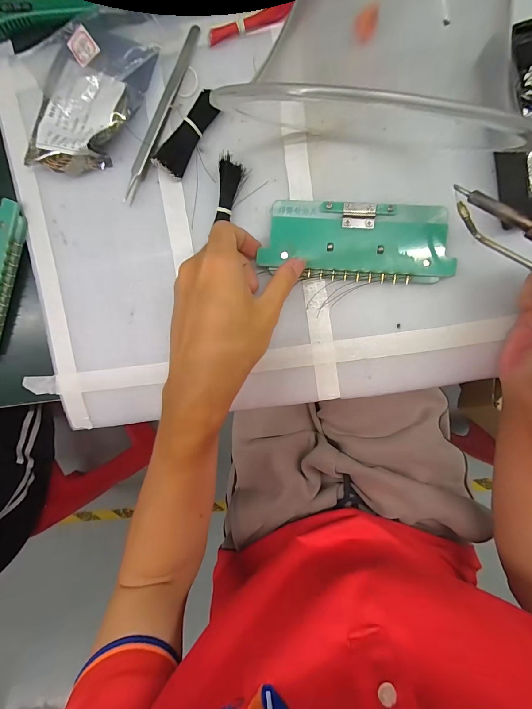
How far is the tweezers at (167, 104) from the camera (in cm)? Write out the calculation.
Opposite edges: (197, 25), (125, 203)
True size across the line of sight ~ 15.9 cm
Apparent size = sqrt((197 - 125)**2 + (203 - 25)**2) = 192 px
Focal length ~ 300 px
Distance = focal length * true size / apparent size = 300 * 15.9 / 192 = 24.8 cm
